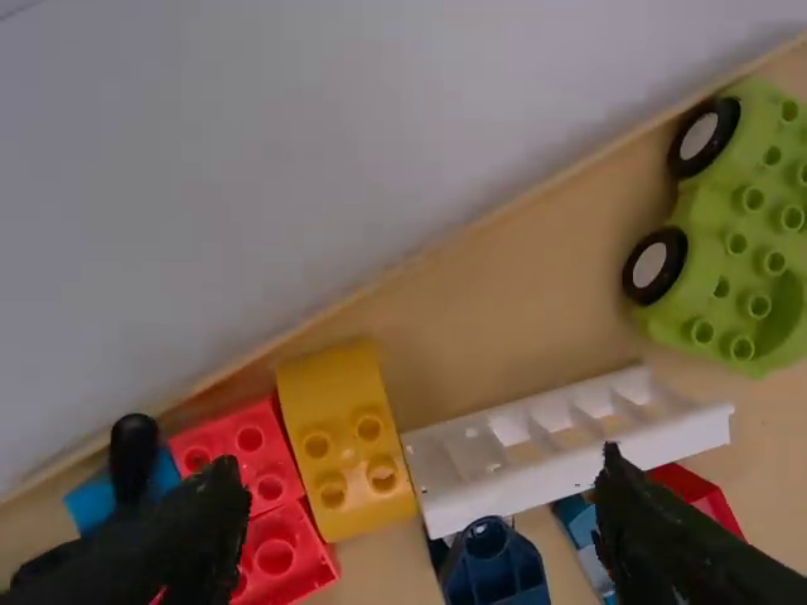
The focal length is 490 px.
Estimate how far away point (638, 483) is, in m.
0.077
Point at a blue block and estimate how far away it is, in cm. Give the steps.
Position in the image: (492, 566)
Endpoints: (445, 560), (541, 560)
Size in the image = 541 - 445 = 96 px
True size ≈ 2.9 cm
Depth = focal length * true size / size in the image = 490 * 2.9 / 96 = 14.8 cm
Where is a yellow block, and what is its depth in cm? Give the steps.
Position in the image: (337, 416)
Endpoints: (322, 352), (368, 531)
Size in the image = sqrt((368 - 322)^2 + (531 - 352)^2) = 185 px
True size ≈ 5.9 cm
Depth = focal length * true size / size in the image = 490 * 5.9 / 185 = 15.6 cm
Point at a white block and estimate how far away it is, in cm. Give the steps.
Position in the image: (467, 469)
Endpoints: (416, 487), (696, 403)
Size in the image = sqrt((696 - 416)^2 + (487 - 403)^2) = 292 px
True size ≈ 9.4 cm
Depth = focal length * true size / size in the image = 490 * 9.4 / 292 = 15.8 cm
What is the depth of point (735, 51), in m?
0.189
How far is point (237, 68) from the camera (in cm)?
16.0
